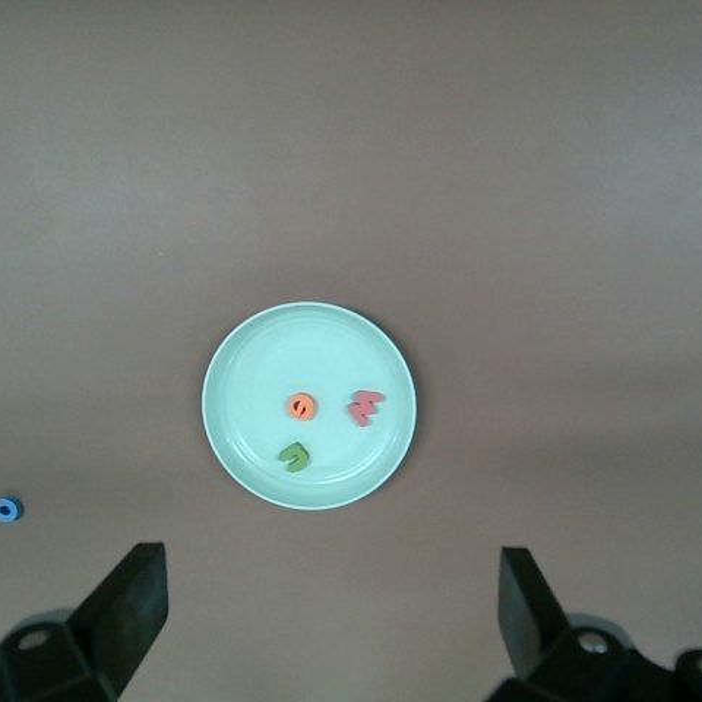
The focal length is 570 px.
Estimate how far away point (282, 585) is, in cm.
58.0
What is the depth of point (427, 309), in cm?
52.6
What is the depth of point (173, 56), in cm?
49.8
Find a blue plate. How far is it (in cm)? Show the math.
Pixel: (318, 350)
Opposite edges: (202, 406), (414, 406)
Apparent size = 414 - 202 = 212 px
Actual size ≈ 19.7 cm
Depth = focal length · actual size / apparent size = 570 · 19.7 / 212 = 53.0 cm
